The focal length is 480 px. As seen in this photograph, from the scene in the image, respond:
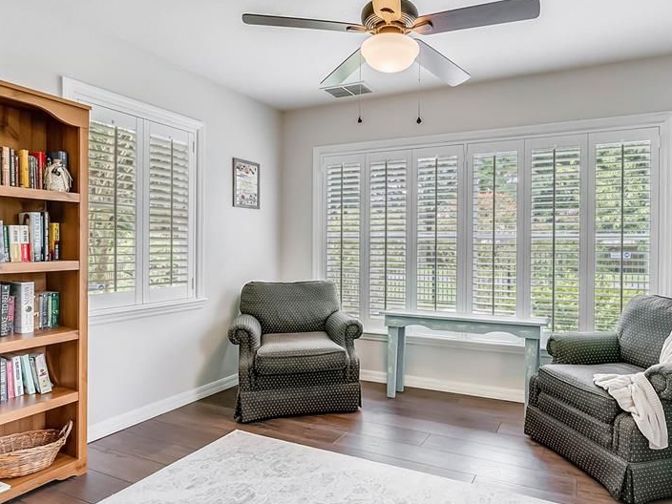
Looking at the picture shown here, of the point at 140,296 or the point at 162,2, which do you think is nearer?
the point at 162,2

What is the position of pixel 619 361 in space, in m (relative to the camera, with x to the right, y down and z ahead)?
(1.87, 0.72, 3.06)

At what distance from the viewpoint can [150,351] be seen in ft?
11.9

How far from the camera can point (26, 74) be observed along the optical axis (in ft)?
9.38

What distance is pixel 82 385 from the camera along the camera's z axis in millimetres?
2796

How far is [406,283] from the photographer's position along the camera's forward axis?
4294mm

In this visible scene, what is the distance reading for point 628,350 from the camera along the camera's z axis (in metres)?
2.99

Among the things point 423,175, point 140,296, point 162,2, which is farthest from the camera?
point 423,175

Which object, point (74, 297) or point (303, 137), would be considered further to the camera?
point (303, 137)

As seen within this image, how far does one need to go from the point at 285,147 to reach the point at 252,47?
5.44 feet

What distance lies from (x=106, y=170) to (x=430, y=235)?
99.3 inches

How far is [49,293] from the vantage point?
2.82 meters

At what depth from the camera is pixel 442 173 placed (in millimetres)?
4104

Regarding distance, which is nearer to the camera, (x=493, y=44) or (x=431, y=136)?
(x=493, y=44)

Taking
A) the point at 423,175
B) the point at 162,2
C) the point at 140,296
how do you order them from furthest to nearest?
the point at 423,175, the point at 140,296, the point at 162,2

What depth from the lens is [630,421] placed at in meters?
2.25

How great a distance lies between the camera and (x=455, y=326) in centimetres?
379

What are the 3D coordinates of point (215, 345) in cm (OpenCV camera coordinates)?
(-101, 79, 422)

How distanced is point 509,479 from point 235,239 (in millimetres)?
2917

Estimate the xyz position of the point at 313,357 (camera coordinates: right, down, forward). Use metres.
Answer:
(-0.15, 0.75, 3.50)

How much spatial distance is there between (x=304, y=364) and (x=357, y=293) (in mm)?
1219

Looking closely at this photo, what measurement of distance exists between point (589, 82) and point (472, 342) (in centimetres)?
223

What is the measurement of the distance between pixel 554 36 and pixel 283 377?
293 centimetres
